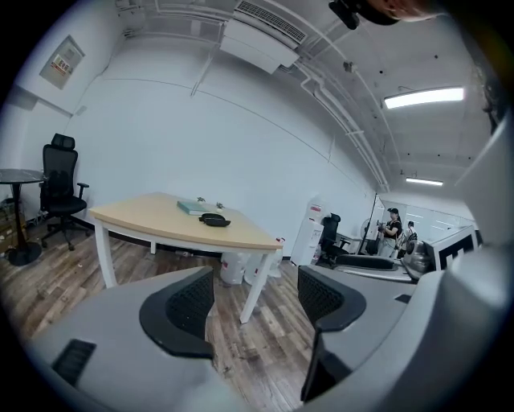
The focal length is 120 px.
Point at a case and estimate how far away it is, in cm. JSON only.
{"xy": [214, 220], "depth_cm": 65.7}
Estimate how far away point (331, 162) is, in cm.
229.4
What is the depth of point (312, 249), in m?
2.080
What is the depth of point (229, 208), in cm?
158.5
